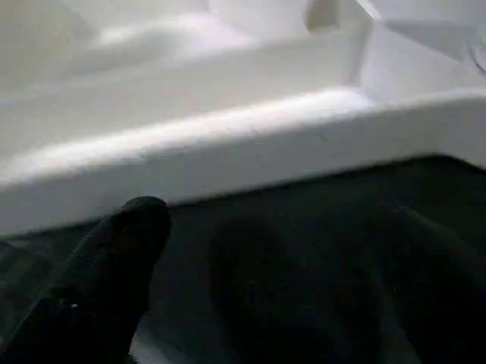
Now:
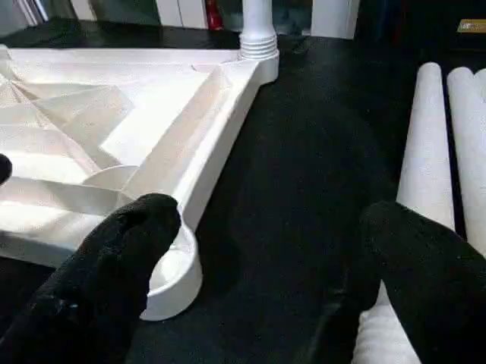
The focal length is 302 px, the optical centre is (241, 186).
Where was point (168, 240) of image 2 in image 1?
on the gripper
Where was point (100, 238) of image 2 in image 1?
on the gripper
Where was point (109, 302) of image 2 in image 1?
on the gripper
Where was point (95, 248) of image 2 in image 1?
on the gripper
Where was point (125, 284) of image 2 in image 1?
on the gripper
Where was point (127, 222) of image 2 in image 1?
on the gripper
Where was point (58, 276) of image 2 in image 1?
on the gripper
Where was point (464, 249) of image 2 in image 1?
on the gripper
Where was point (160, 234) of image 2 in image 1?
on the gripper
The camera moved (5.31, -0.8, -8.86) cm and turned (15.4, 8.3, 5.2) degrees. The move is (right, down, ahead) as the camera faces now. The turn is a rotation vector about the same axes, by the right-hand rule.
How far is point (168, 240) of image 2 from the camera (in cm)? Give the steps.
Same point in image 1: it moves with the camera, so can't triangulate
Estimated depth ≈ 8.9 cm
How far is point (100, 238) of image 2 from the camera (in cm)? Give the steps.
Same point in image 1: it moves with the camera, so can't triangulate
Estimated depth ≈ 7.1 cm
